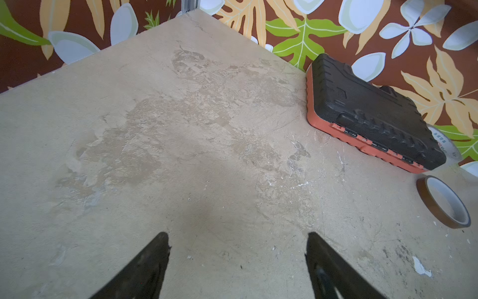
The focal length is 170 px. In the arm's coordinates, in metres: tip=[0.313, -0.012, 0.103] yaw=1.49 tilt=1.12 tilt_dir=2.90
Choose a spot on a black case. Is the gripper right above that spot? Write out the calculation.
Black case: pixel (376, 112)
Spot straight below the gripper: (206, 259)
Offset right in the image ≈ 0.283 m
Offset up in the image ≈ 0.216 m
Image right, in the arm's axes = (cos(yaw), sin(yaw)) = (cos(1.49), sin(1.49)) = (0.081, 0.997)
Image up, in the arm's axes = (-sin(yaw), cos(yaw)) = (-0.997, 0.081)
Move = offset right * image right + offset up * image up = 0.283 * (0.081, 0.997) + 0.216 * (-0.997, 0.081) = (-0.192, 0.300) m
Target = tip + move = (0.313, -0.012) + (-0.192, 0.300) = (0.121, 0.288) m
Length of the move = sqrt((-0.192)^2 + 0.300^2) = 0.356 m
Lined up (within 0.02 m)? 0.356 >= 0.02, so no
